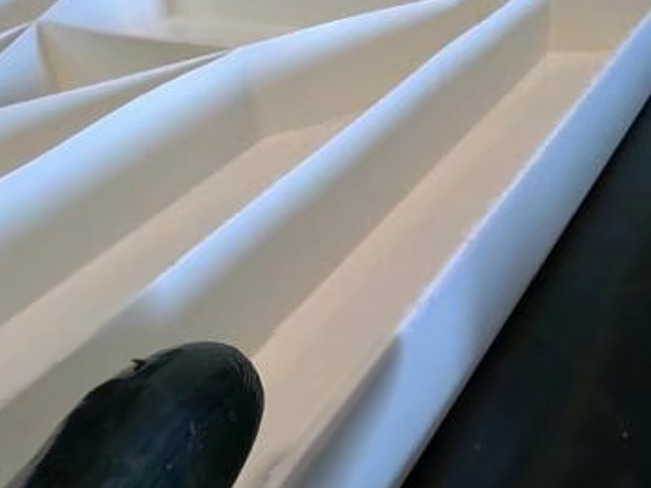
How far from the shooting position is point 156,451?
0.07 meters

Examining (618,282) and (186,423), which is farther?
(618,282)

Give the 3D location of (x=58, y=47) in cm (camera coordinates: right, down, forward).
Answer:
(-9.6, -7.1, 28.8)

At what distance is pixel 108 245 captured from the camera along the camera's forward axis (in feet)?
0.68

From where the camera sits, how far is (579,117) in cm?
18.7

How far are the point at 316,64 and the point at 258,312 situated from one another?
0.390ft

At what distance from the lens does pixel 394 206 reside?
204mm

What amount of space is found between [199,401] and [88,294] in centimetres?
11.3

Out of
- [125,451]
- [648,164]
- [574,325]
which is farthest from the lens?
[648,164]

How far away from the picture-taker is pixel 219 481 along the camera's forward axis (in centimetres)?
8.5

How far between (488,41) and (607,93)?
0.05 meters

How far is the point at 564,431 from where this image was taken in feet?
0.44

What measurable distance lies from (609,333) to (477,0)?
6.20 inches

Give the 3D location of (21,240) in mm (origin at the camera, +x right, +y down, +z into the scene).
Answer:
(-72, 0, 188)

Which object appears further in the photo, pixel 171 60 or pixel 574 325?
pixel 171 60

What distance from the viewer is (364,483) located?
0.12m

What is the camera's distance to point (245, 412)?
9.1 centimetres

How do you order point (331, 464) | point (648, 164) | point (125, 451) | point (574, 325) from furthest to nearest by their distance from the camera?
point (648, 164) → point (574, 325) → point (331, 464) → point (125, 451)

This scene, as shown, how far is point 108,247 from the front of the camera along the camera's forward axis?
0.21 metres

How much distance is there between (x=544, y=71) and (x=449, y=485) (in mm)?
187

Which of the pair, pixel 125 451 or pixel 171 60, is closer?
pixel 125 451

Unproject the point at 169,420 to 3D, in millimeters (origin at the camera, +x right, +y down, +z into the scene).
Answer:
(-16, 18, 78)

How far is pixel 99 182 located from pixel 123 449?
0.14 meters
